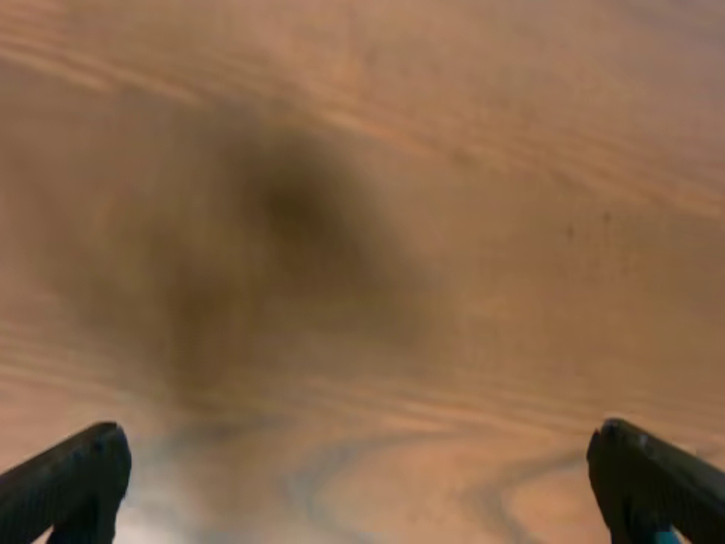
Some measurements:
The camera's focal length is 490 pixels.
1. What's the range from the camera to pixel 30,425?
23.6 cm.
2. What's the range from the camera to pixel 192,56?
31.5 cm.
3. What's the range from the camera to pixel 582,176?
37.4 cm.
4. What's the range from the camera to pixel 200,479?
24.9 cm.
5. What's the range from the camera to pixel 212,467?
25.2 cm.
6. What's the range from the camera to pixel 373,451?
27.5 cm.
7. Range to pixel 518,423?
30.3 cm.
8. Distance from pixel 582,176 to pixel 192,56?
29.2 cm.
